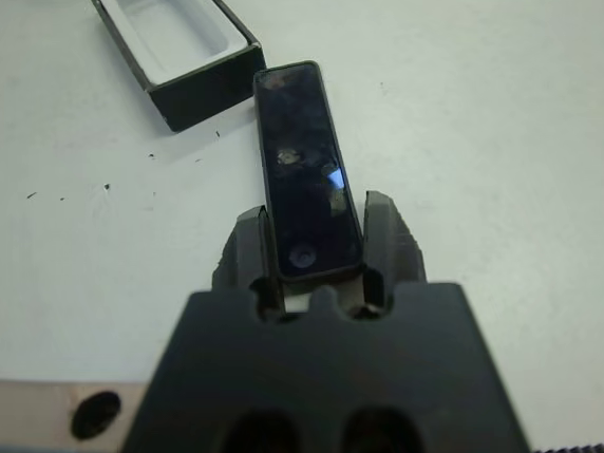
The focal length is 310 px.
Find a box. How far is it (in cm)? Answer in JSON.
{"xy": [221, 58], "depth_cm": 12.3}
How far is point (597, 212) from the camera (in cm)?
11.4
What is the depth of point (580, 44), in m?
0.150
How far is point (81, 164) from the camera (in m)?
0.130
